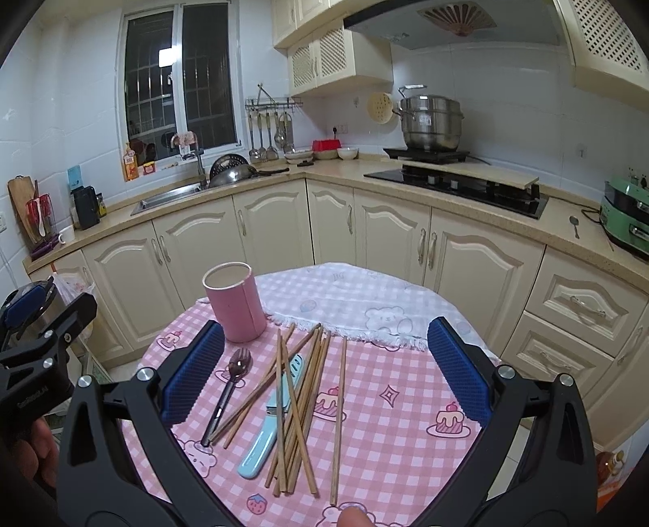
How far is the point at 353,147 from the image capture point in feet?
5.700

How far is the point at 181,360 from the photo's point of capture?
0.245ft

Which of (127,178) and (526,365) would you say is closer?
(526,365)

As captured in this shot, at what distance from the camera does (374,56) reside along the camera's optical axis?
1.105 metres

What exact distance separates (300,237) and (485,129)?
1.207 meters

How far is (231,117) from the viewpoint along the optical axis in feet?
5.142

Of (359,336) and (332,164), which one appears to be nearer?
(359,336)

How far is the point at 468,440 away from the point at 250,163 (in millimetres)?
1859

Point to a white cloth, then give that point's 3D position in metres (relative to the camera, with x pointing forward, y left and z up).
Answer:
(357,300), at (0.450, -0.056, -0.092)

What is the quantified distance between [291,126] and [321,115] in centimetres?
30.0

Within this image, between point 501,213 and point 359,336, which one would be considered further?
point 501,213

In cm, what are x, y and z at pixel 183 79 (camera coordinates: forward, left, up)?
(123.5, 100.6, 119.8)

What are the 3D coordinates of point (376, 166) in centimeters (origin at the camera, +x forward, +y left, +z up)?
(136.1, -28.1, 47.7)

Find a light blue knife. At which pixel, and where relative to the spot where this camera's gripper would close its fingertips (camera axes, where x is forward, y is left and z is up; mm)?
(269, 422), offset (113, 70, -169)

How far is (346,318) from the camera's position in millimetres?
410

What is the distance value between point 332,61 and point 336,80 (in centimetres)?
13.9

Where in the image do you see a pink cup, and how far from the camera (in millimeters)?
(234, 301), 339 millimeters

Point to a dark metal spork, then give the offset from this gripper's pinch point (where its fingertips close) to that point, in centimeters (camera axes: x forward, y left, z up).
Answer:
(228, 391), offset (15.4, 13.4, -15.6)

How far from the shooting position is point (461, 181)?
0.785 m

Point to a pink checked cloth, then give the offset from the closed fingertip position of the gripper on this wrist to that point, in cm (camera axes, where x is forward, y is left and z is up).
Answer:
(405, 405), offset (12.3, -9.5, -15.4)

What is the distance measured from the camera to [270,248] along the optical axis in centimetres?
139.8

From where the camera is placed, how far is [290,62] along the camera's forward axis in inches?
59.18
